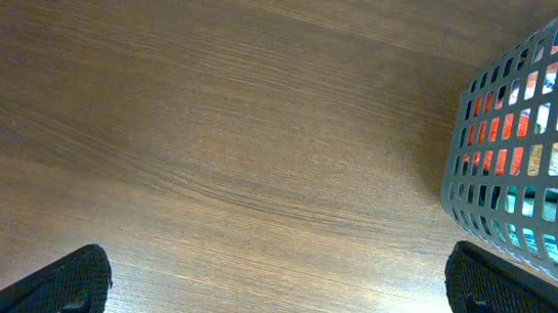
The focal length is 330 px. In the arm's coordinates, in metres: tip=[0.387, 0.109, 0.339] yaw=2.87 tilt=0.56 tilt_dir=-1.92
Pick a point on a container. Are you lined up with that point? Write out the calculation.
Container: at (531, 154)
Going straight down, the gripper lands at: (273, 195)
Gap right in the image ≈ 0.209 m
Gap up in the image ≈ 0.044 m
Image right, in the arm's axes = (cos(yaw), sin(yaw)) = (cos(2.87), sin(2.87)) = (-0.963, 0.268)
Image up, in the arm's axes = (-sin(yaw), cos(yaw)) = (-0.268, -0.963)
Move = gap right × image right + gap up × image up = 0.209 × (-0.963, 0.268) + 0.044 × (-0.268, -0.963) = (-0.213, 0.014) m
Target = tip + move = (0.387, 0.109) + (-0.213, 0.014) = (0.174, 0.123) m
Distance to move = √((-0.213)² + 0.014²) = 0.213 m
Lined up (within 0.02 m)? 0.213 ≥ 0.02, so no
